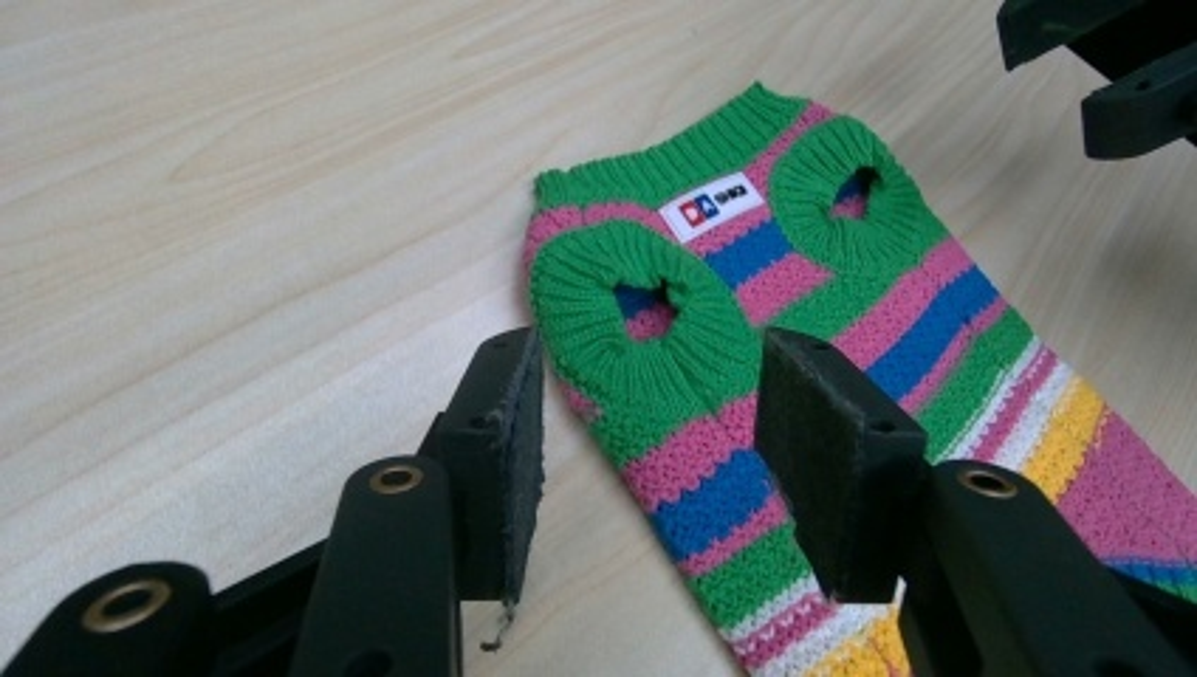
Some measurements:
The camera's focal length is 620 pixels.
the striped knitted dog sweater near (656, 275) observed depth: 178 mm
